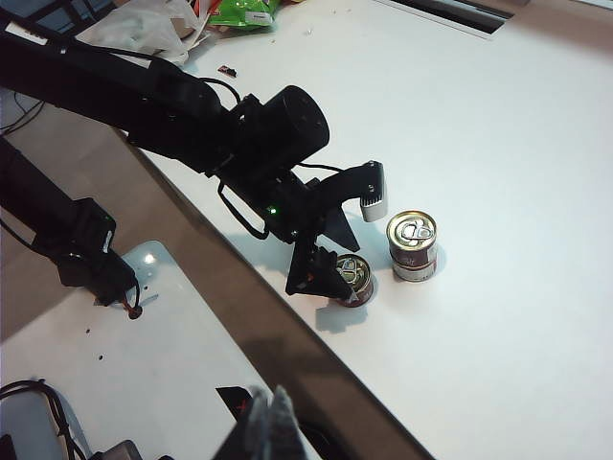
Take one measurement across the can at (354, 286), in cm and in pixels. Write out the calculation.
True span ≈ 6.1 cm
Edge pixels: (354, 255), (354, 307)
Span in the image = 307 − 255 = 52 px
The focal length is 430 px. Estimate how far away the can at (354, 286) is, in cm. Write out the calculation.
Depth = focal length × true span / span in the image = 430 × 6.1 / 52 = 50.4 cm
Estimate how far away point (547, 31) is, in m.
0.716
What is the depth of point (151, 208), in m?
1.900
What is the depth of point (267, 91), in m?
0.808
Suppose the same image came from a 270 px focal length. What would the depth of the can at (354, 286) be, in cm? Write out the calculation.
Depth = focal length × true span / span in the image = 270 × 6.1 / 52 = 31.7 cm
